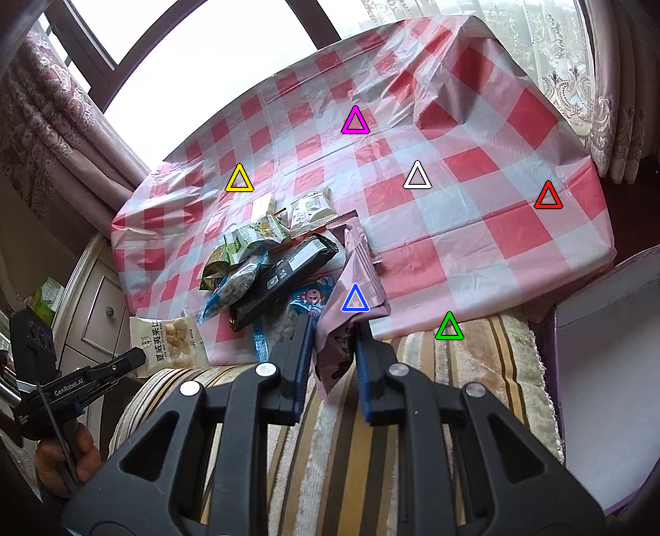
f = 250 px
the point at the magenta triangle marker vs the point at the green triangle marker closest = the point at the green triangle marker
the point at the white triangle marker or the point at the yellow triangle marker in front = the point at the white triangle marker
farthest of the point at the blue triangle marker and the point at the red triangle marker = the point at the red triangle marker
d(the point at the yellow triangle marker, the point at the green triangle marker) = 54.1 cm
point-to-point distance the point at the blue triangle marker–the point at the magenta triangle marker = 43.0 cm
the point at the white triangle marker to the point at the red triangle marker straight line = 16.3 cm
